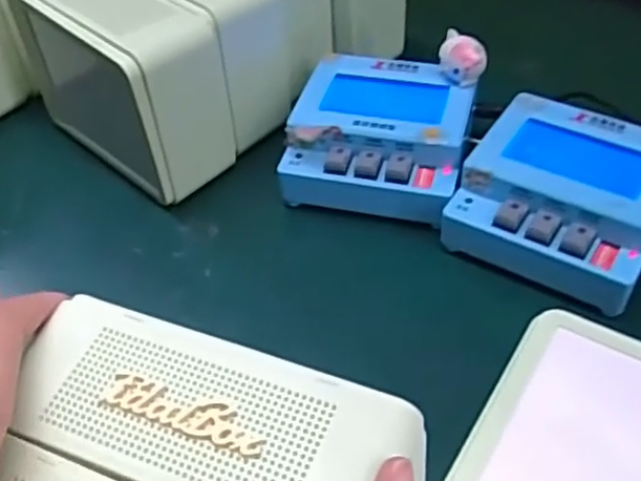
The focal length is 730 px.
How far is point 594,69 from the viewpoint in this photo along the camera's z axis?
3.002 ft

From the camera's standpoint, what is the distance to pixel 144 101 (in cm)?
38.6

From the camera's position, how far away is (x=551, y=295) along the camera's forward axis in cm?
37.7

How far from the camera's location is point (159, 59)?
0.379 meters

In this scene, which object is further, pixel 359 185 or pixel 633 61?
pixel 633 61

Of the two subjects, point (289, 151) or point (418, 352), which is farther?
point (289, 151)

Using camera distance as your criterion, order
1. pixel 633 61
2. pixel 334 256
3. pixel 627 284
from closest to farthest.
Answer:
pixel 627 284, pixel 334 256, pixel 633 61

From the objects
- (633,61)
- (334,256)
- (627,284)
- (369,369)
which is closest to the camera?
(627,284)

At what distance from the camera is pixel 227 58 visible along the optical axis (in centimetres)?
42.1

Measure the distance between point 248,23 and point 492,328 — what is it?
0.219m

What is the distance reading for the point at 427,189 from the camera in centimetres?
39.9

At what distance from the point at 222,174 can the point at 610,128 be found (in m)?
0.229

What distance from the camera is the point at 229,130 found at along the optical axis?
17.68 inches

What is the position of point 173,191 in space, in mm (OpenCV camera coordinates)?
(-87, -29, 432)

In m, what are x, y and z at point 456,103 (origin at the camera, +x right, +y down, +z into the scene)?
(0.079, -0.080, 0.422)

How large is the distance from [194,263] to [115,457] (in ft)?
0.659

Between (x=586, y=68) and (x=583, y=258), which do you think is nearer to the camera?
(x=583, y=258)

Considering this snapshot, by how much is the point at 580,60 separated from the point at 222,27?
0.665 m

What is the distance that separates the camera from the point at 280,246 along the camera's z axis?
42.2cm

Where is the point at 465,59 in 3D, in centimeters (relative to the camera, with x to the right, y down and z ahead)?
(8.3, -10.4, 41.7)

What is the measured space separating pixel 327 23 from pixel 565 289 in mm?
236

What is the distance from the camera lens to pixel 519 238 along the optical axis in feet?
1.207

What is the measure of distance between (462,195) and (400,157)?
0.042 meters
